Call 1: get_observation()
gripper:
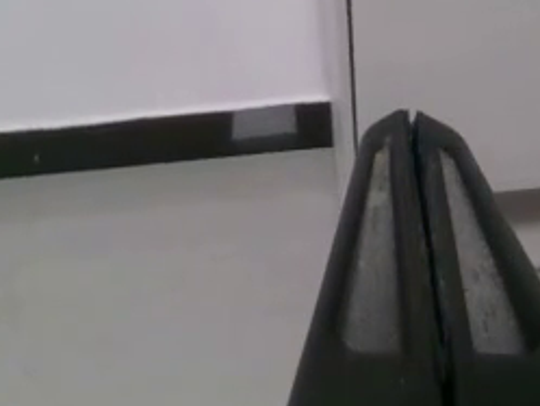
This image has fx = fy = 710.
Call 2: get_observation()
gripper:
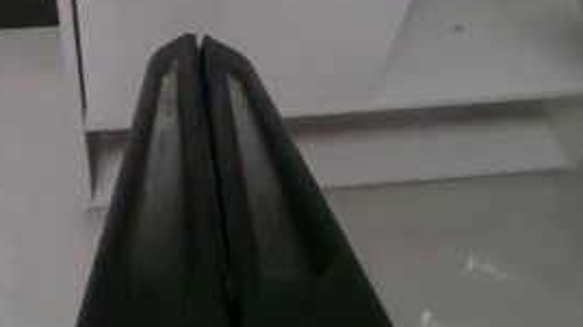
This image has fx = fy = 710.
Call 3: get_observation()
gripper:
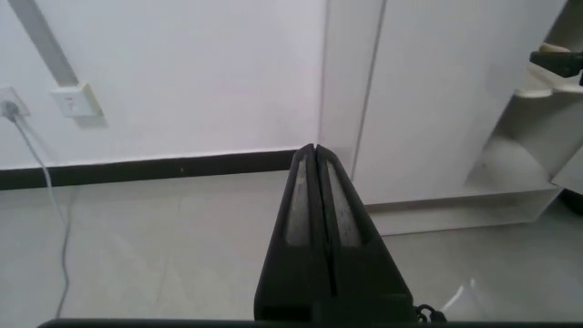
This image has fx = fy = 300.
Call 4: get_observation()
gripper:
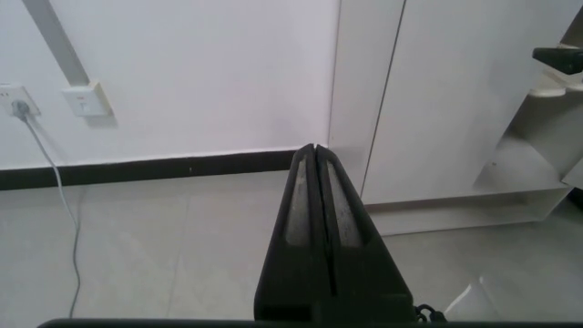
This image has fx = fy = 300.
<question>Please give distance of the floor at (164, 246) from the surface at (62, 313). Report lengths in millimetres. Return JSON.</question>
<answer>{"result_mm": 208}</answer>
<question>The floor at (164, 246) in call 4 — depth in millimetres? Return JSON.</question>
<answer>{"result_mm": 655}</answer>
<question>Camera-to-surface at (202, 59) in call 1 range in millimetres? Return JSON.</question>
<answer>{"result_mm": 809}</answer>
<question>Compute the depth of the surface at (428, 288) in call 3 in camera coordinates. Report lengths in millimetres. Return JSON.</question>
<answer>{"result_mm": 598}</answer>
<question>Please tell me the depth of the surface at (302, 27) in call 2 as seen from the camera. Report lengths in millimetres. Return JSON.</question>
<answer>{"result_mm": 485}</answer>
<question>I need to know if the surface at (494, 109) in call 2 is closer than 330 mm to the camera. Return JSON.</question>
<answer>{"result": false}</answer>
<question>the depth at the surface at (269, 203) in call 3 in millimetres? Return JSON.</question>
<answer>{"result_mm": 734}</answer>
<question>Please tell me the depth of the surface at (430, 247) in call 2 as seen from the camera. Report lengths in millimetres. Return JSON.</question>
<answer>{"result_mm": 686}</answer>
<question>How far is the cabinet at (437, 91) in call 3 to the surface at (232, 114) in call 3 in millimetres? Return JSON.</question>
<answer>{"result_mm": 436}</answer>
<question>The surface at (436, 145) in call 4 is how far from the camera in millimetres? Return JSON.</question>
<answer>{"result_mm": 492}</answer>
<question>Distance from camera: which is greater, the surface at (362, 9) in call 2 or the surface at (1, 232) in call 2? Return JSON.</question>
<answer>{"result": "surface at (1, 232) in call 2"}</answer>
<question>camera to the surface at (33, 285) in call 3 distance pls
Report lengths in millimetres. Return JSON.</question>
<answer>{"result_mm": 596}</answer>
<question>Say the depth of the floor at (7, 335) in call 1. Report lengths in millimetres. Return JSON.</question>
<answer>{"result_mm": 751}</answer>
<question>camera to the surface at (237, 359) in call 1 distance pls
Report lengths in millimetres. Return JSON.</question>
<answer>{"result_mm": 699}</answer>
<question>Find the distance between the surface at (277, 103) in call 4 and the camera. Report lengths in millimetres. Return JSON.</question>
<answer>{"result_mm": 680}</answer>
